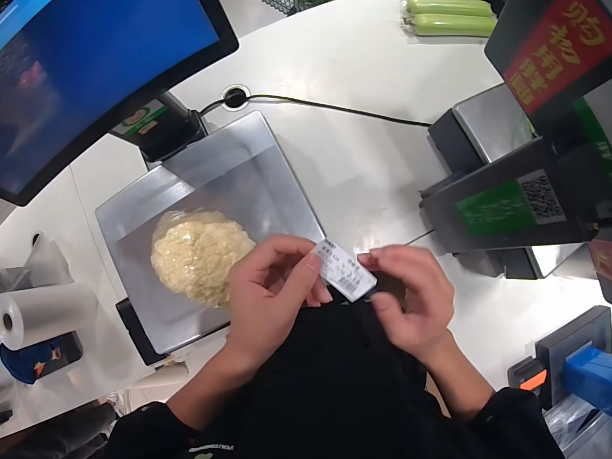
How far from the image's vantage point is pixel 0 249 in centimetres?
61.6

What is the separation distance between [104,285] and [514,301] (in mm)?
942

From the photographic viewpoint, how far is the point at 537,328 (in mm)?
633

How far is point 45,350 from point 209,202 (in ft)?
1.78

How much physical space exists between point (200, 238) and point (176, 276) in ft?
0.20

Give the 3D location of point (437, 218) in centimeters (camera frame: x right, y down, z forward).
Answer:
(25.0, -2.3, 60.6)

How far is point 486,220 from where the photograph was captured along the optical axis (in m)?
0.41

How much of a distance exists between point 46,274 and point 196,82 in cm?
55.1

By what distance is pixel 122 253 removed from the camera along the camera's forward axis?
0.53m

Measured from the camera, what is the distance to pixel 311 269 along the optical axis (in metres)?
0.27

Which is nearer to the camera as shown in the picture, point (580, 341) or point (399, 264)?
point (399, 264)

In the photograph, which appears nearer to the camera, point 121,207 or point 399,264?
point 399,264

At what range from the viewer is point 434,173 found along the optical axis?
65.2 centimetres

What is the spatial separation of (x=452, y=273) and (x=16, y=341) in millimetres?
860

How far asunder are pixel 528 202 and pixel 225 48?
1.262 ft

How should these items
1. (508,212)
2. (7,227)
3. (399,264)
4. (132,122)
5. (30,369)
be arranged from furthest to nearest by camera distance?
(7,227) > (30,369) > (132,122) > (508,212) > (399,264)

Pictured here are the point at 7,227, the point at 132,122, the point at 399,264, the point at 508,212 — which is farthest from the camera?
the point at 7,227

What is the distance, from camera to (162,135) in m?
0.57

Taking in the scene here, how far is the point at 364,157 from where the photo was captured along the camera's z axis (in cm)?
65.9

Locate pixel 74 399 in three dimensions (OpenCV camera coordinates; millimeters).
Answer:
(-634, 449, 662)

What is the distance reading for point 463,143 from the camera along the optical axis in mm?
537

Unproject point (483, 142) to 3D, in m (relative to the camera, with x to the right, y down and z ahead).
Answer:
(0.295, -0.148, 0.490)
